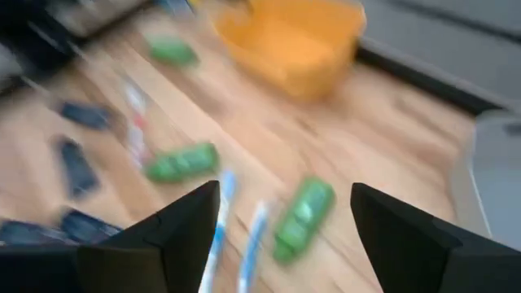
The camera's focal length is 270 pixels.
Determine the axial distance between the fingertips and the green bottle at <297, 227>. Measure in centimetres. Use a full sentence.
Along the tool axis, the green bottle at <297, 227> sits beyond the tool tip by 13.8 centimetres.
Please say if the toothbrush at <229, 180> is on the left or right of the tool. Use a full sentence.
In the photo, the toothbrush at <229, 180> is found to the left of the gripper.
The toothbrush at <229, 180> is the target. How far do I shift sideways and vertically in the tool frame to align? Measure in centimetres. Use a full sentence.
The gripper should go 5.2 centimetres to the left and 10.2 centimetres down.
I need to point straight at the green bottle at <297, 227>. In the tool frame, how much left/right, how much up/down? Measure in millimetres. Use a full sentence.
It's 28 millimetres to the right and 122 millimetres down in the gripper's frame.
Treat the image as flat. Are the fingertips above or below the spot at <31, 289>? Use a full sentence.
In the image, the fingertips are above the spot at <31, 289>.
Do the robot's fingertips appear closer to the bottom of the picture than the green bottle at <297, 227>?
No.
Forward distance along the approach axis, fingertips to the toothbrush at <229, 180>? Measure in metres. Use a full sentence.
The approach-axis offset between the TCP and the toothbrush at <229, 180> is 0.208 metres.
